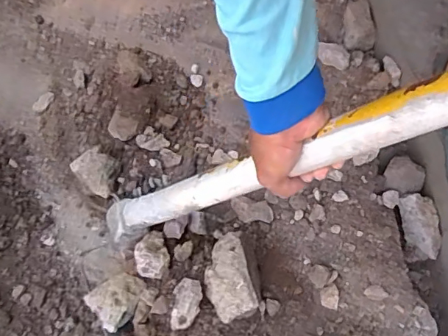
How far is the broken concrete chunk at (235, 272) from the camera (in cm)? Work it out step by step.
Opposite edges: (224, 234), (238, 319)
True size ≈ 12.6 cm
Size in the image = √((238 - 224)² + (319 - 234)²) = 86 px
Focal length ≈ 480 px
Depth = focal length × true size / size in the image = 480 × 12.6 / 86 = 70.3 cm
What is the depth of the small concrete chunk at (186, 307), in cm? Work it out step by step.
Opposite edges: (190, 278), (183, 330)
True size ≈ 7.5 cm
Size in the image = √((190 - 183)² + (330 - 278)²) = 52 px
Depth = focal length × true size / size in the image = 480 × 7.5 / 52 = 69.2 cm
